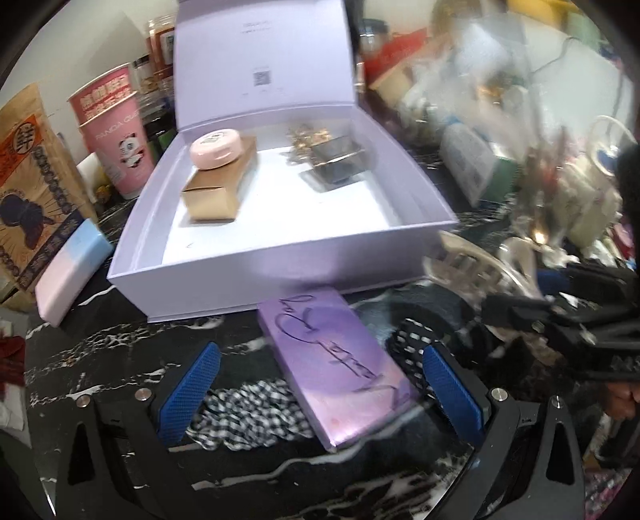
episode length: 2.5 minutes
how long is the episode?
the episode is 2.5 minutes long.
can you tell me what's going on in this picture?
a gripper with two fingers is over a cluttered black marbled surface, reaching around a flat purple box in front of an open lilac box with a few small items inside.
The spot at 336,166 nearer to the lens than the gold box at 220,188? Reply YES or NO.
NO
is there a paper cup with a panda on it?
yes, there's a pink paper cup with a panda on it at the left.
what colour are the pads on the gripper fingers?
the gripper pads are blue.
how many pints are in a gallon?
8 pints
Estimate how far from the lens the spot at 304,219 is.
21.1 cm
